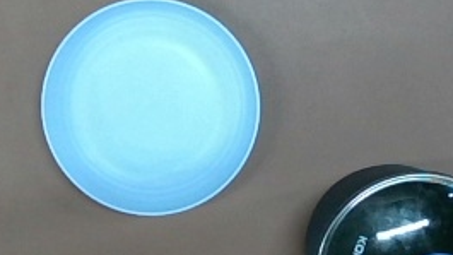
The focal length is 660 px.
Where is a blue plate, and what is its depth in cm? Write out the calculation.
Pixel: (151, 89)
Edge pixels: (41, 106), (258, 106)
Apparent size = 258 − 41 = 217 px
Actual size ≈ 20.0 cm
Depth = focal length × actual size / apparent size = 660 × 20.0 / 217 = 60.8 cm
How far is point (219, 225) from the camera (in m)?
0.637
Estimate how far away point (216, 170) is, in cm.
62.7
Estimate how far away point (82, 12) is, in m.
0.620
